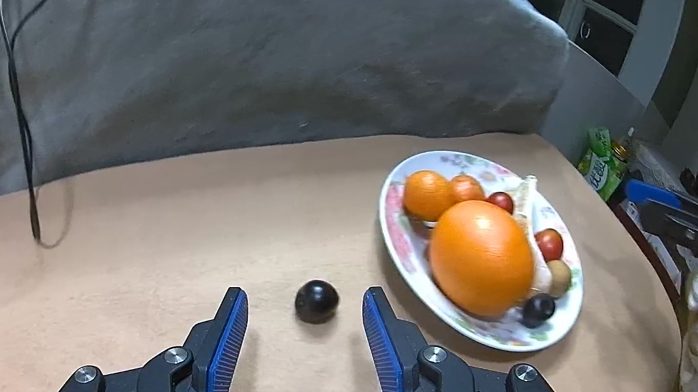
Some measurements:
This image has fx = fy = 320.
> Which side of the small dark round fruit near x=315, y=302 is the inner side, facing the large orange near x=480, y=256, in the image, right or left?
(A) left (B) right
B
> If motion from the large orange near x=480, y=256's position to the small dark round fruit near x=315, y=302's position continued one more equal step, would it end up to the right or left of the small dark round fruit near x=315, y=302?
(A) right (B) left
B
